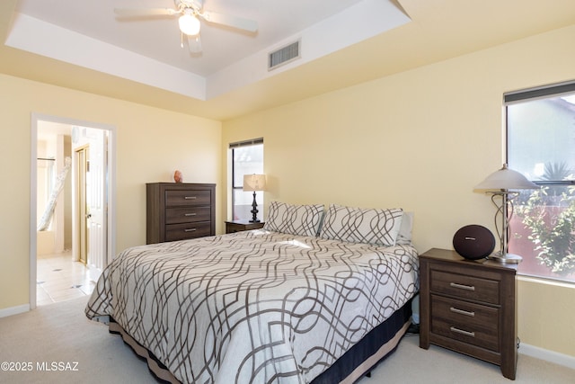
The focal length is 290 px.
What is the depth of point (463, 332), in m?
2.131
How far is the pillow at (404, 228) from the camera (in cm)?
266.6
